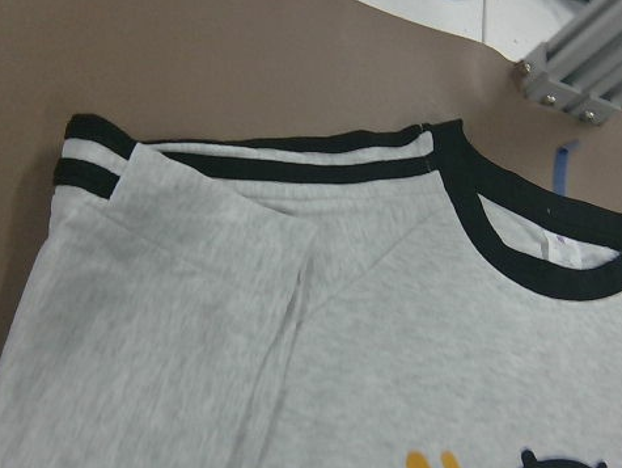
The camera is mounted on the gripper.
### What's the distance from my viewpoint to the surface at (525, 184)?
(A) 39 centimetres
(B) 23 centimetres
A

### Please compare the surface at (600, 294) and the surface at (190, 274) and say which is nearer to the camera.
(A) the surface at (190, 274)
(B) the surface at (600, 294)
A

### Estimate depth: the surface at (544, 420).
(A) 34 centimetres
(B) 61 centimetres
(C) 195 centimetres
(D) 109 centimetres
A

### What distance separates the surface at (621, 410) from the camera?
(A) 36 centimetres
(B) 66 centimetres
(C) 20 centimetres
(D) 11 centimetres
A

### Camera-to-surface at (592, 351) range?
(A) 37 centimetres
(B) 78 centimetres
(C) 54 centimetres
A

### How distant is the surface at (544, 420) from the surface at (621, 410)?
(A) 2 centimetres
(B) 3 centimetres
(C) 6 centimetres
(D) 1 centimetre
C

